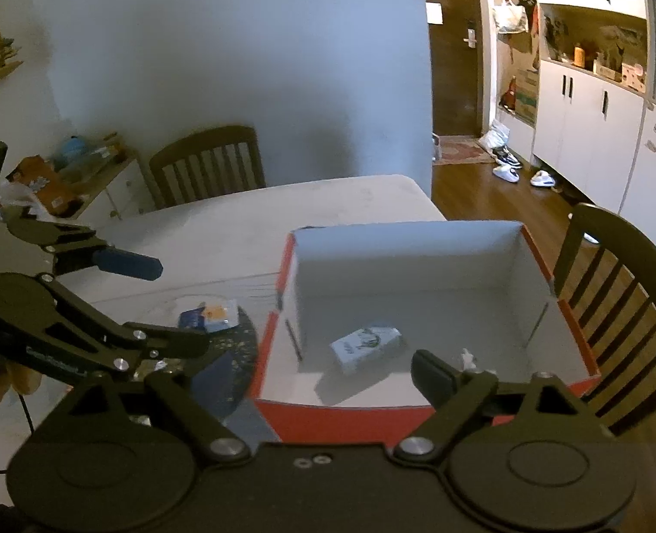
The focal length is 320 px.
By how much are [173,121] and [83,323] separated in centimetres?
130.2

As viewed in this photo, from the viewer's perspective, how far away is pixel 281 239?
0.551 m

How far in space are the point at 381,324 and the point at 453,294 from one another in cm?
10.8

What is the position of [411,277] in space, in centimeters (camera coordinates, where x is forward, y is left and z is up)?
(39.6, -10.5, -1.3)

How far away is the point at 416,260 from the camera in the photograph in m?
0.379

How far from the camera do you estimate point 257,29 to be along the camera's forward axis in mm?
937

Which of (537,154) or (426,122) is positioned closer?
(426,122)

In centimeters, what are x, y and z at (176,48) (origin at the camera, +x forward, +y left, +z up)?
(93.2, 57.6, 85.3)

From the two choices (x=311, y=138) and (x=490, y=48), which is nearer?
(x=311, y=138)

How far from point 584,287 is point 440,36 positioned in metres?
2.643

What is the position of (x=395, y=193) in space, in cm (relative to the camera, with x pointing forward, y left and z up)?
(62.4, -13.5, 14.7)

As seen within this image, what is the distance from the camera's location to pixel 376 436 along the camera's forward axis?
0.243 m

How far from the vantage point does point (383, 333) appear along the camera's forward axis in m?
0.335

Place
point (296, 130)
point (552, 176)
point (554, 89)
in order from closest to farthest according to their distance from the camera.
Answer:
point (296, 130), point (554, 89), point (552, 176)

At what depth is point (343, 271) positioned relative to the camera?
1.304 feet

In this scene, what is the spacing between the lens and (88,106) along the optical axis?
3.266 feet

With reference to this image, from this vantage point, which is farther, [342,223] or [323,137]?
[323,137]

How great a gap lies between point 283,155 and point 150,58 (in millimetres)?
719

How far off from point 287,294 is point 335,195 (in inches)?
14.70

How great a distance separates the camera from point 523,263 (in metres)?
0.328

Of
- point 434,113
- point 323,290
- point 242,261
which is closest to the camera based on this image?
point 323,290

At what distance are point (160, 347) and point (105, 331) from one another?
32 mm

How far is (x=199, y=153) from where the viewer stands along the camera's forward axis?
1.186m
